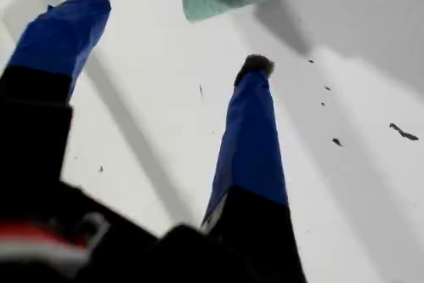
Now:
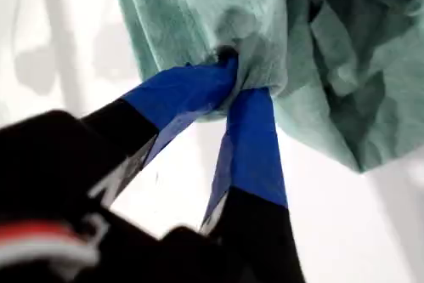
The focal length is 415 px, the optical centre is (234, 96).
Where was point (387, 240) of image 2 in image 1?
out of view
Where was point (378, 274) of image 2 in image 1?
out of view
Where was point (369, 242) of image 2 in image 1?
out of view
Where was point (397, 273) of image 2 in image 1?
out of view
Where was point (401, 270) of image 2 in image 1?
out of view
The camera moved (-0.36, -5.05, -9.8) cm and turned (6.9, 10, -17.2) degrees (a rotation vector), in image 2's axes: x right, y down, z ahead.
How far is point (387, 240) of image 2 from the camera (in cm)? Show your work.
Same point in image 1: out of view, so can't triangulate
Depth ≈ 21.6 cm
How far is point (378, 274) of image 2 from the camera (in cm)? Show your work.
Same point in image 1: out of view, so can't triangulate
Depth ≈ 22.3 cm
